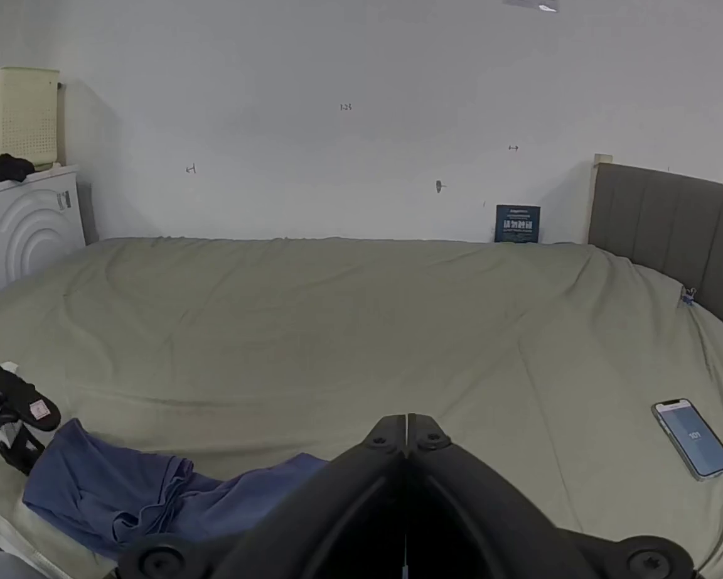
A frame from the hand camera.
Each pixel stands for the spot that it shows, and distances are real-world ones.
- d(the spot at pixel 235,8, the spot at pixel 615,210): 1567 mm.
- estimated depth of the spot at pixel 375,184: 1258 mm.
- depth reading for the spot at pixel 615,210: 936 mm.
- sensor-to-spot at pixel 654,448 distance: 302 mm.
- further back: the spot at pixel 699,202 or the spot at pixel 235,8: The spot at pixel 235,8.
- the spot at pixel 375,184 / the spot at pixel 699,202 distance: 1028 mm.
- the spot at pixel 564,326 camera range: 564 mm.
